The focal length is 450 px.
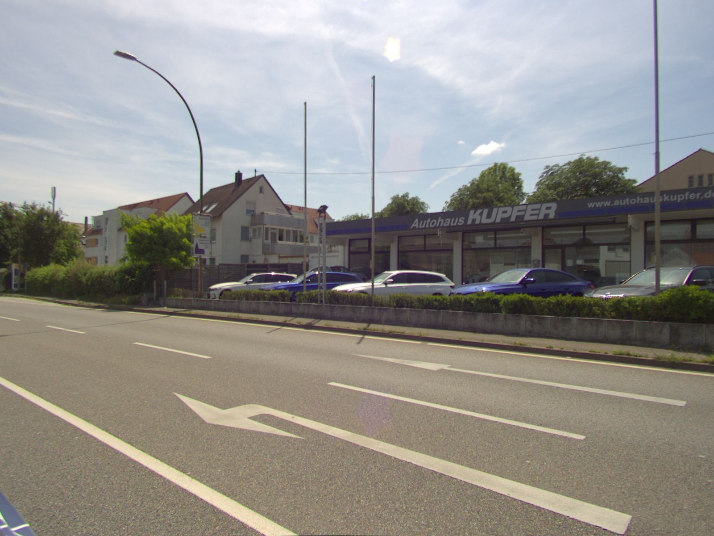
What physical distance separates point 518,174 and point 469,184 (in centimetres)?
2142

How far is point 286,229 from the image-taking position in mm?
45667

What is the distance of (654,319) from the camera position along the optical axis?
8.52m

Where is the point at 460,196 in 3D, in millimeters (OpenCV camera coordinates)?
(10763, -7276, 47162)

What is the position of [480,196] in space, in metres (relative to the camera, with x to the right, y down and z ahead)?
(12.45, -6.96, 45.45)

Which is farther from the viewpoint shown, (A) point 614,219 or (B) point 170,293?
(B) point 170,293

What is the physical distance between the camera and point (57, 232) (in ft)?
153

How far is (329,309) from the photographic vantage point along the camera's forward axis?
1349 cm

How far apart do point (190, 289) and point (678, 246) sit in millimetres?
22462

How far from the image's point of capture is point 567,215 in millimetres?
18500

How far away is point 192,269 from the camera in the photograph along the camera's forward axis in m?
23.7

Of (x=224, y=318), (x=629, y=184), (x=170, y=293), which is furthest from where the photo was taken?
(x=629, y=184)

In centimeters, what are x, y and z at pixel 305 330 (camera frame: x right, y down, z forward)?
(-141, 164, 1194)

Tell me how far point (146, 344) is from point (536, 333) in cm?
849

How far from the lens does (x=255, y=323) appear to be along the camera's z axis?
13437mm

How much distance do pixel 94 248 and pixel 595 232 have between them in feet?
234

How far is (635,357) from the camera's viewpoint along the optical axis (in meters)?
7.29

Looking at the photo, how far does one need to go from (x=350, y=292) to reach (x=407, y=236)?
11.8m

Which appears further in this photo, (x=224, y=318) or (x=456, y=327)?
(x=224, y=318)

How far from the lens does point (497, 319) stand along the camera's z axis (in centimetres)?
1020

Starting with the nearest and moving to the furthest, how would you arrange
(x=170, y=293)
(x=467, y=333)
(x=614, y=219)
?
(x=467, y=333)
(x=614, y=219)
(x=170, y=293)

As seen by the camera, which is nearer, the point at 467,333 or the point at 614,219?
the point at 467,333

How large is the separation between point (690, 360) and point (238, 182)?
4576 cm
